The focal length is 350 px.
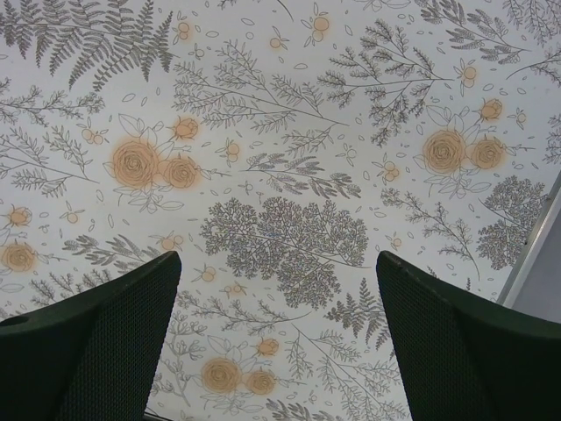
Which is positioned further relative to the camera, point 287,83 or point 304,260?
point 304,260

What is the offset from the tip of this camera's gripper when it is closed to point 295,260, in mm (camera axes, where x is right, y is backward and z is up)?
(16, -176, -25)

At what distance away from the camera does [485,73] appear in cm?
30.4

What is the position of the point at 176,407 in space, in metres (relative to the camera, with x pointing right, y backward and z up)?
(-0.106, -0.346, -0.196)

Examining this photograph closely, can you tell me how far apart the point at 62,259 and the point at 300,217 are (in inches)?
8.85

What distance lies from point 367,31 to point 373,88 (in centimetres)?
4.8

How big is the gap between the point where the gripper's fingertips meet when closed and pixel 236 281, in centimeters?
18.8

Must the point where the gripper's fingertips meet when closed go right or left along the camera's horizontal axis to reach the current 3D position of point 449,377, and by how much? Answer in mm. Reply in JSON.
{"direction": "right", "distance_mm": 44}

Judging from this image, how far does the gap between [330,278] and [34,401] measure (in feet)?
0.926

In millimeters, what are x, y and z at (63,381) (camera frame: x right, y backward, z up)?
(-45, -70, -34)

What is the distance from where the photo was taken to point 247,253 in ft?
1.059

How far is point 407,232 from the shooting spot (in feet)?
1.064

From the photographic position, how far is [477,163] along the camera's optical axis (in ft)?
1.036

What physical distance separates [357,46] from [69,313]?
0.978 ft

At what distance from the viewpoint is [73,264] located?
0.319 meters

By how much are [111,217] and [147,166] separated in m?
0.059

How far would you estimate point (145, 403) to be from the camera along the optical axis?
113 mm

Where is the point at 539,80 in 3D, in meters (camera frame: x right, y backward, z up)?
(0.233, -0.306, 0.121)

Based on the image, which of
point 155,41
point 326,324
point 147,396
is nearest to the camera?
point 147,396

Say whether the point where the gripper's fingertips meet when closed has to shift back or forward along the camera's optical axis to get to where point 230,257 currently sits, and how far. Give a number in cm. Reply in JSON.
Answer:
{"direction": "forward", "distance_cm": 17.4}

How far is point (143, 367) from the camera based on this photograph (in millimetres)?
110

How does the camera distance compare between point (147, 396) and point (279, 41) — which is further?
point (279, 41)

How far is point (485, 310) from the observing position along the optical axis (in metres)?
0.084

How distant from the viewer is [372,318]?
0.337m

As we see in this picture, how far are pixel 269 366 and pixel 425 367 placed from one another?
27.0 centimetres

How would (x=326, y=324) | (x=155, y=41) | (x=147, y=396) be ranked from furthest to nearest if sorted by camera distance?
1. (x=326, y=324)
2. (x=155, y=41)
3. (x=147, y=396)

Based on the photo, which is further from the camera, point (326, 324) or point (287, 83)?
point (326, 324)
